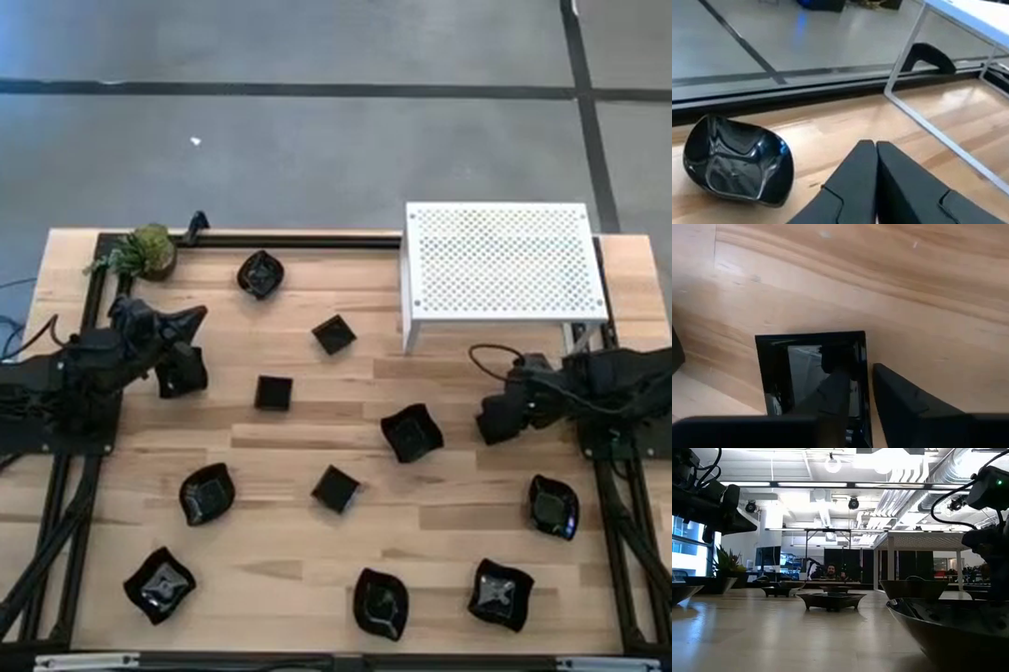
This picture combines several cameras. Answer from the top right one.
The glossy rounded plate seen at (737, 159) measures 0.086 m across.
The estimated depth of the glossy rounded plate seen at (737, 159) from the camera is 0.298 m.
